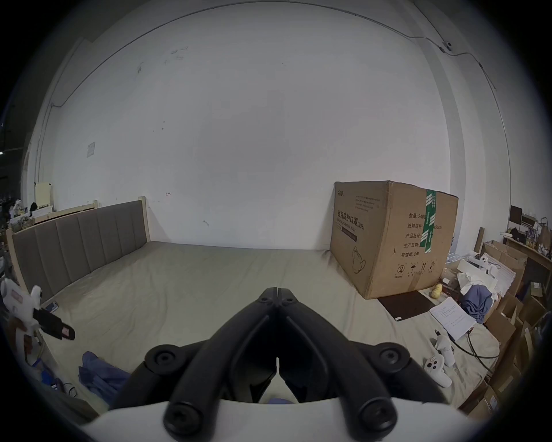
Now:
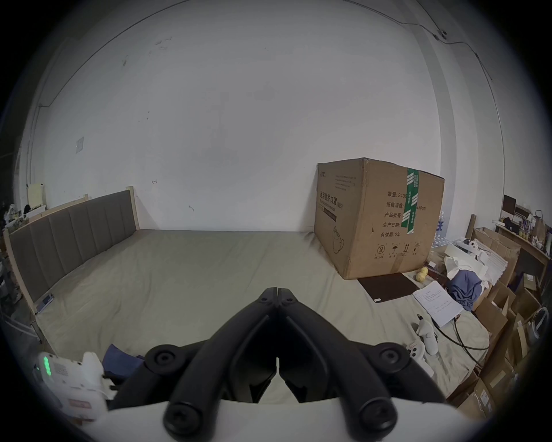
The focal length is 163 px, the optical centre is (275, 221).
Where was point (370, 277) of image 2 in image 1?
[389, 296]
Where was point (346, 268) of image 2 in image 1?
[367, 288]
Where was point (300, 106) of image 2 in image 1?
[318, 123]
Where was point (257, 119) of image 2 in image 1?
[276, 136]
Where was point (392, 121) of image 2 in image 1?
[405, 139]
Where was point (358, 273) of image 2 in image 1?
[379, 293]
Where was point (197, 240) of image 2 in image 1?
[212, 256]
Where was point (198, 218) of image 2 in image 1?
[213, 233]
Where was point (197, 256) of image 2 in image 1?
[214, 273]
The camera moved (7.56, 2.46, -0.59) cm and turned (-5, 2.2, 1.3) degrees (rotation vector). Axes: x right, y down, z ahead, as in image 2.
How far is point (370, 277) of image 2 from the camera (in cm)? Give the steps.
Same point in image 1: (389, 296)
Lens distortion: too large to triangulate
Depth by eye ~ 62.7 cm
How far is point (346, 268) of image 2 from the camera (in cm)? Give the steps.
Same point in image 1: (367, 288)
Lens distortion: too large to triangulate
Depth by eye ~ 62.7 cm
